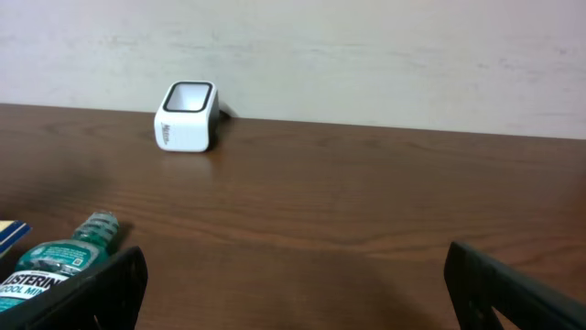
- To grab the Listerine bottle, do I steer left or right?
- Horizontally, the Listerine bottle is offset from the gripper to the left.
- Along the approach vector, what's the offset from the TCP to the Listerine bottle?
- Along where the gripper points, the separation between its tips and the Listerine bottle is 0.116 m.
